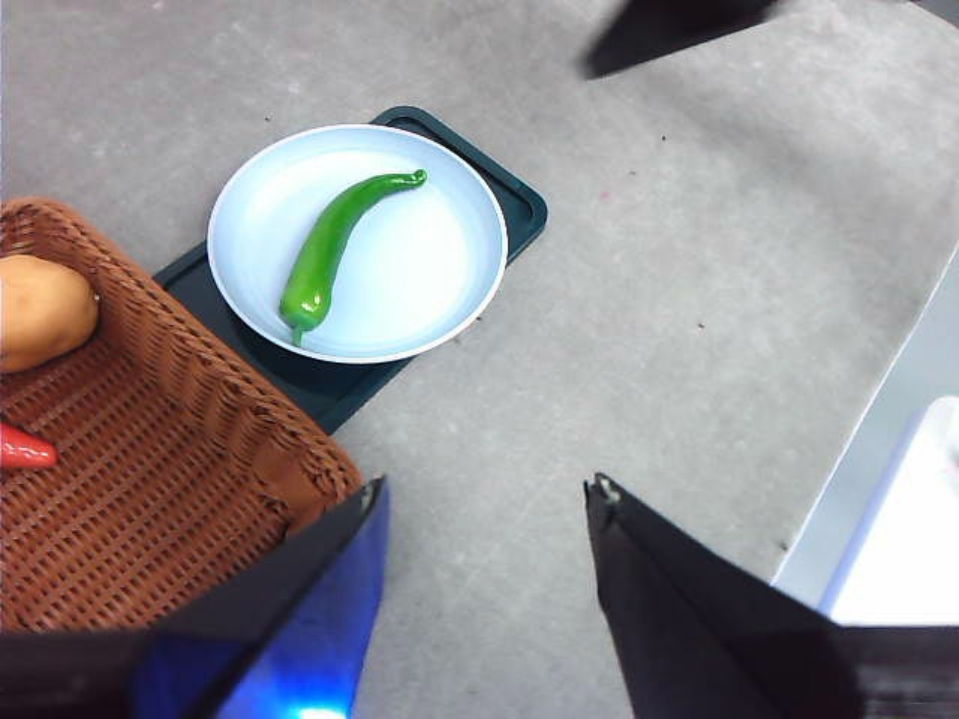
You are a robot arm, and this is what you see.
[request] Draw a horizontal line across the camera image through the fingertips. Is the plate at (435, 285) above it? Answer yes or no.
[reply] yes
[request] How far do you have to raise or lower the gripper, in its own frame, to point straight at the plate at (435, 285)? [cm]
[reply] down by 4.8 cm
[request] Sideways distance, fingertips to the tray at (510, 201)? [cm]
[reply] right by 1.5 cm
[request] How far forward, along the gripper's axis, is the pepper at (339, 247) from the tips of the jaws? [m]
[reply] 0.355 m
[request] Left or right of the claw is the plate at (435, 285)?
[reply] left
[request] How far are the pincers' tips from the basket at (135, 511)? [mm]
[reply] 327 mm
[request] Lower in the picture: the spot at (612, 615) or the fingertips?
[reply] the spot at (612, 615)
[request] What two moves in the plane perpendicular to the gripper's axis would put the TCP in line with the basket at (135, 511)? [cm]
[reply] left by 20.0 cm, then down by 14.3 cm
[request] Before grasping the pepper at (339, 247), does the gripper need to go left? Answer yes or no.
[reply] yes
